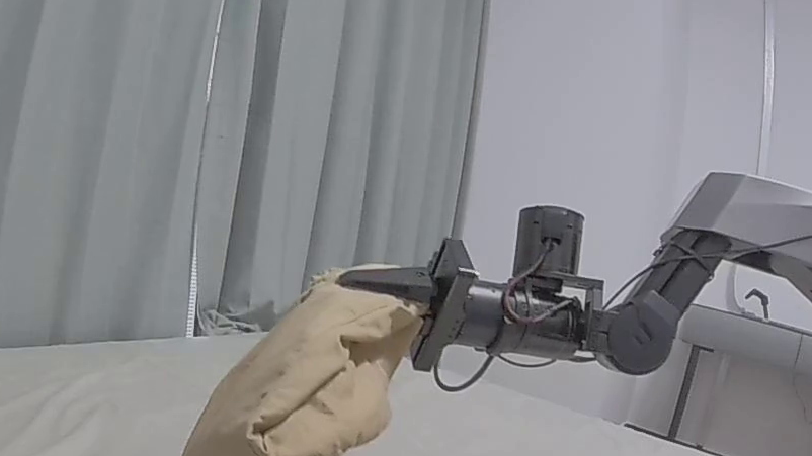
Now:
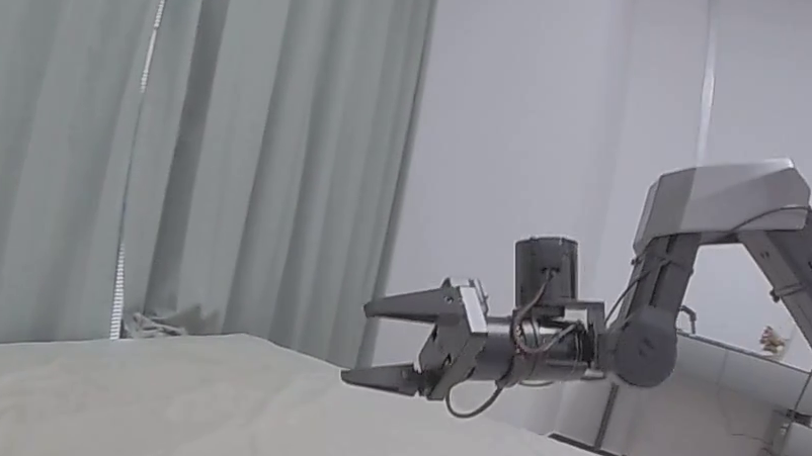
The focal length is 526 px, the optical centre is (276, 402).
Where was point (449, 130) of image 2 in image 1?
[510, 119]
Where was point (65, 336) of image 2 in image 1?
[145, 334]
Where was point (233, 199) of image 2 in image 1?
[301, 196]
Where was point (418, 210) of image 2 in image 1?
[483, 200]
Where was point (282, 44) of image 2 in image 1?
[342, 41]
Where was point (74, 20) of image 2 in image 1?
[139, 28]
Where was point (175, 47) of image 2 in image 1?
[238, 49]
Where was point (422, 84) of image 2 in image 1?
[481, 73]
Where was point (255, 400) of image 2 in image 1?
hidden
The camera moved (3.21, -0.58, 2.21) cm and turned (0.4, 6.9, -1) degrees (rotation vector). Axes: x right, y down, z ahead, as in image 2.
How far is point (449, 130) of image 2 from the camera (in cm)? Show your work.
Match in image 1: (510, 119)
Lens distortion: too large to triangulate
Depth ≈ 206.2 cm
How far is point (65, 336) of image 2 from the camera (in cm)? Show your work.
Match in image 1: (145, 334)
Lens distortion: too large to triangulate
Depth ≈ 132.4 cm
